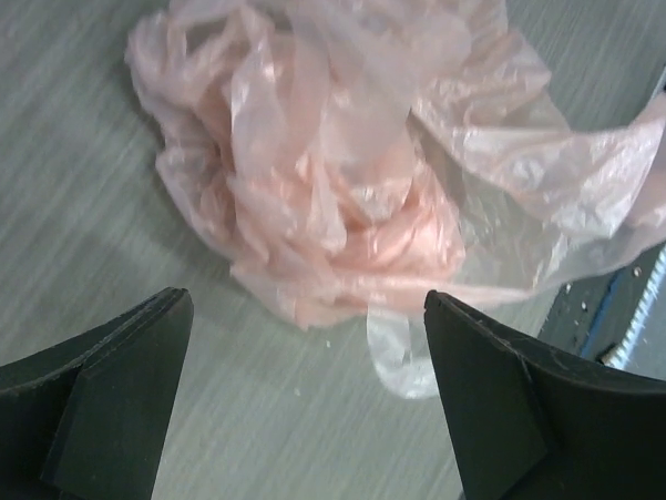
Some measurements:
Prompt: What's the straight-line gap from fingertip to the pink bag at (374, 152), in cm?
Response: 7.4 centimetres.

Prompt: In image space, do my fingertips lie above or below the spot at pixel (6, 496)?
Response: Above.

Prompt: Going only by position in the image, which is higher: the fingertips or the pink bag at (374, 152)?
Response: The pink bag at (374, 152).

